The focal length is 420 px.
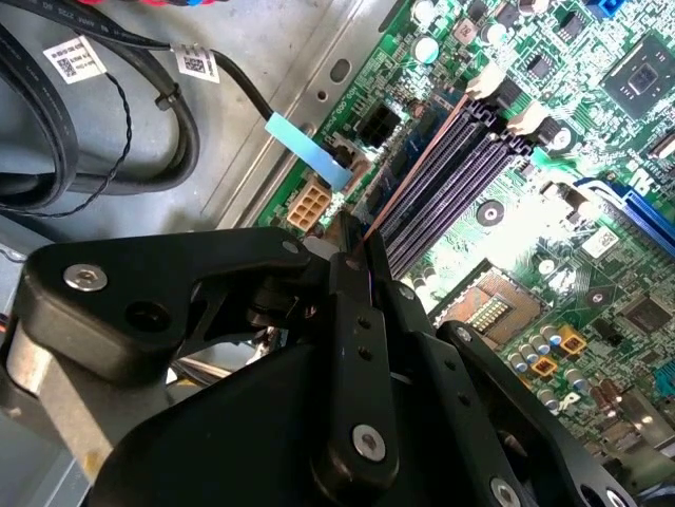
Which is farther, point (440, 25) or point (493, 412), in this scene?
point (440, 25)

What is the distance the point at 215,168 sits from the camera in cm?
18.4

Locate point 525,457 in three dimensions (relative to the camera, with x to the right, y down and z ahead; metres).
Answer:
(0.041, 0.044, 0.089)

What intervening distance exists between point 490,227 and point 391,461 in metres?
0.141

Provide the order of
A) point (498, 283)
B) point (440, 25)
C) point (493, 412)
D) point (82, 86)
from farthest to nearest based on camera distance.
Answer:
point (498, 283)
point (82, 86)
point (440, 25)
point (493, 412)

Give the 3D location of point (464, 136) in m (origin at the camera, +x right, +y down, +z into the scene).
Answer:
(0.049, -0.044, 0.158)

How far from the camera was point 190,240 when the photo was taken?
0.304 feet

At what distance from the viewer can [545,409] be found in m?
0.097

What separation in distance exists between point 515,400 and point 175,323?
76 mm

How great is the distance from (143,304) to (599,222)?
0.188 metres

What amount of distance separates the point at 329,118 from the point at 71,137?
94 mm

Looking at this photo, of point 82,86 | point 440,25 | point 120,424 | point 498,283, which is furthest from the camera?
point 498,283

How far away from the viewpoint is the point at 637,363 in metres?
0.223

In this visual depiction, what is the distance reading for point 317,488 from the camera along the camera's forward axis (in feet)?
0.199

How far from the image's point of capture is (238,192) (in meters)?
0.187

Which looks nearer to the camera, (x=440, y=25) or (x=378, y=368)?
(x=378, y=368)

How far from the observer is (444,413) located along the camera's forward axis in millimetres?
77

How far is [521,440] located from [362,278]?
0.056m

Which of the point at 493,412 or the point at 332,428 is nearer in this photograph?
the point at 332,428

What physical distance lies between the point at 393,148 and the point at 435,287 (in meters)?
0.071

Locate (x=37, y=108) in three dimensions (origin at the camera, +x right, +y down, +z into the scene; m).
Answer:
(-0.098, -0.047, 0.135)

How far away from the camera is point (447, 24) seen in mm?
145

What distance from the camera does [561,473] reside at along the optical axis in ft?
0.258
